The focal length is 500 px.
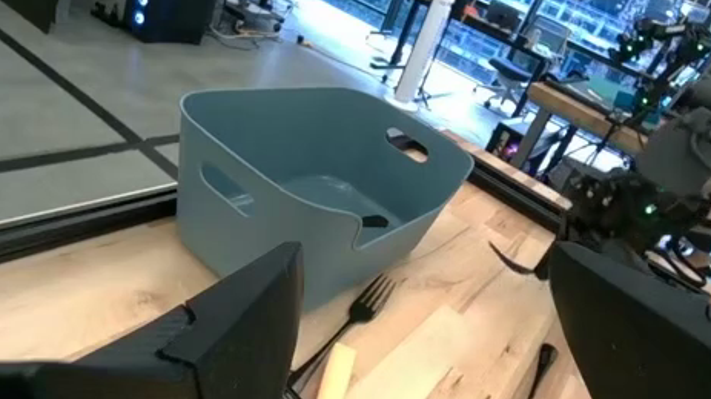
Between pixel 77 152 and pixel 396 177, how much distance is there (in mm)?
1644

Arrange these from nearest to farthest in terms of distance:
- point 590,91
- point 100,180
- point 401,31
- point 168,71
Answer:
point 100,180 < point 590,91 < point 168,71 < point 401,31

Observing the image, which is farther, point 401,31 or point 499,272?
point 401,31

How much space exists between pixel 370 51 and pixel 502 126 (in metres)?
2.178

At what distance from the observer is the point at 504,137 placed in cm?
252.2

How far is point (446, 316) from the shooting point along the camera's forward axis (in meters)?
0.467

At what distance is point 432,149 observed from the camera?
541 millimetres

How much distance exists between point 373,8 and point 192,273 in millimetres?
4840

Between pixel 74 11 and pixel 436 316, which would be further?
pixel 74 11

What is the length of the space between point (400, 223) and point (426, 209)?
38 millimetres

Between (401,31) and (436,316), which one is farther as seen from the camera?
(401,31)

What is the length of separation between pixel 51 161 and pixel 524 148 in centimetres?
175.8

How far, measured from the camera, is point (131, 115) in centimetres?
218.5

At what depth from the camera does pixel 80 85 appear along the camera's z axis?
7.410 feet

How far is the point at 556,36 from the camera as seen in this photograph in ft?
12.368

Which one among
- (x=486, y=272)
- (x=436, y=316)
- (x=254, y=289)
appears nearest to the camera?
(x=254, y=289)

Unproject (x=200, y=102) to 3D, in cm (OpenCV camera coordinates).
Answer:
(-12.4, -7.9, 40.4)

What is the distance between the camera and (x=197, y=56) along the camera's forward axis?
3.049 m

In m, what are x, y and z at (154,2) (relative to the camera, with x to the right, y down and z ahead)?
(-1.144, -1.128, 2.842)

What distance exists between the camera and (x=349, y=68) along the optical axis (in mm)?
3962

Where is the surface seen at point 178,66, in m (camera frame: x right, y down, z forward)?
(-0.988, -0.749, 2.815)

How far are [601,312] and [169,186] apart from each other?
0.426 m

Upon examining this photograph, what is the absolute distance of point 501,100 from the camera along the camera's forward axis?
13.054ft
